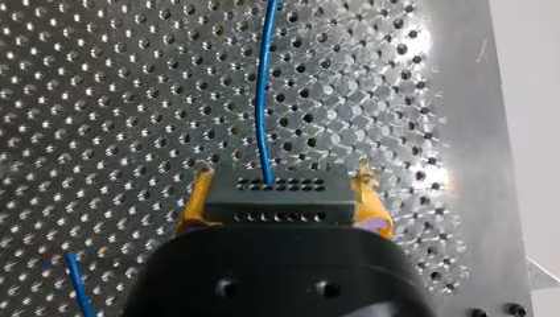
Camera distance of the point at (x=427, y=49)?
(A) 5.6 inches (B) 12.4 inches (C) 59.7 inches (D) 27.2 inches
B
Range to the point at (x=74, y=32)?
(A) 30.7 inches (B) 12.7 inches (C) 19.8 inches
B
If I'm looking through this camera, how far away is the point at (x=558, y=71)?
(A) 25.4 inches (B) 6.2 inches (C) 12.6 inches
C
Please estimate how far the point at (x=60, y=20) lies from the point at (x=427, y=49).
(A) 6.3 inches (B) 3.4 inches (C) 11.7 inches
C
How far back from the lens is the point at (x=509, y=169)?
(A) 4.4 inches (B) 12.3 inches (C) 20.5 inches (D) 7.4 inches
B
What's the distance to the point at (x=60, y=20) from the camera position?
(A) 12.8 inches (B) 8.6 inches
A
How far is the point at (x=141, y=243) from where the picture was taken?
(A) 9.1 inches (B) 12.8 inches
B
